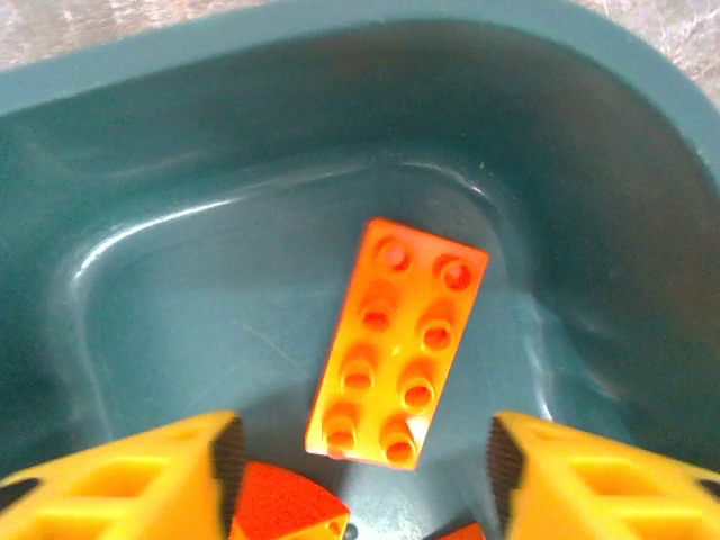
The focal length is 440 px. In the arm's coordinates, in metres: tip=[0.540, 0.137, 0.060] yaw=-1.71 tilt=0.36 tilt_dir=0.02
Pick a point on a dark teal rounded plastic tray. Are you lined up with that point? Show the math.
Dark teal rounded plastic tray: pixel (169, 293)
Going straight down, the gripper lands at: (371, 390)
Error right in the picture ~ -0.058 m
Error up in the picture ~ 0.024 m
Picture right, in the arm's axes = (cos(yaw), sin(yaw)) = (cos(-1.71), sin(-1.71)) = (-0.139, -0.990)
Picture up, in the arm's axes = (-sin(yaw), cos(yaw)) = (0.990, -0.139)
Move = error right * picture right + error up * picture up = -0.058 * (-0.139, -0.990) + 0.024 * (0.990, -0.139) = (0.032, 0.054) m
Goal = tip + move = (0.540, 0.137) + (0.032, 0.054) = (0.572, 0.191) m
Length of the move = sqrt(0.032**2 + 0.054**2) = 0.063 m
Lined up (within 0.02 m)? 0.063 >= 0.02, so no
